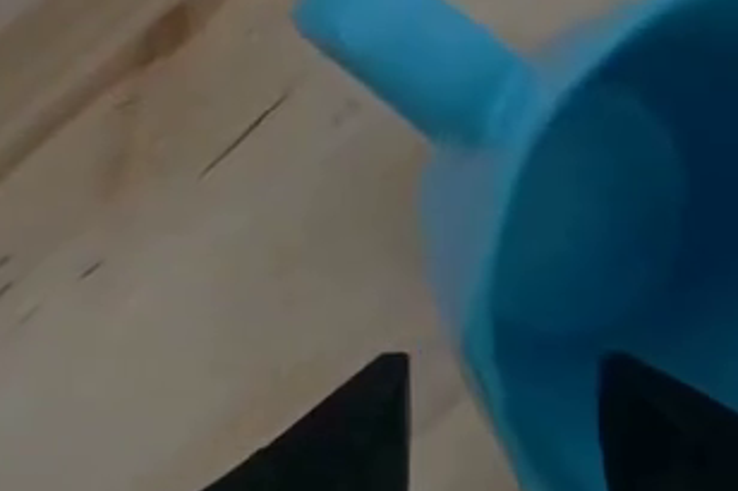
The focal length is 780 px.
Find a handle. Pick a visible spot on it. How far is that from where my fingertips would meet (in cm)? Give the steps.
Where the fingertips would meet: pixel (518, 397), depth ≈ 11.0 cm
Handle: pixel (394, 34), depth ≈ 10.1 cm
Forward = object depth − fingertip depth = 10.1 − 11.0 = -0.9 cm
Right of the fingertips ≈ -1.7 cm
Down from the fingertips ≈ -4.9 cm
Total distance = √(forward² + right² + down²) = √((-0.9)² + (-1.7)² + (-4.9)²) = 5.3 cm
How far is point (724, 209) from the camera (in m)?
0.167
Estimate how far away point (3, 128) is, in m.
0.167
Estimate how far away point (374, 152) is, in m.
0.183
